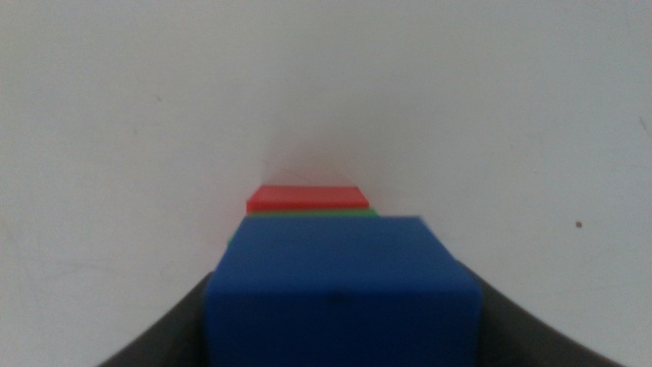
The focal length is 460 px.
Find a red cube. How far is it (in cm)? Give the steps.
Pixel: (309, 197)
Endpoints: (248, 200), (363, 195)
Apparent size = sqrt((363 - 248)**2 + (200 - 195)**2) = 115 px
Actual size ~ 5.5 cm
Depth = focal length * actual size / apparent size = 460 * 5.5 / 115 = 22.0 cm
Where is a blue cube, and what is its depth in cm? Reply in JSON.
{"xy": [341, 291], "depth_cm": 10.2}
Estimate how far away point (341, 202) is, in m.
0.217
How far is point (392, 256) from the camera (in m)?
0.121
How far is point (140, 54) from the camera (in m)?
0.220
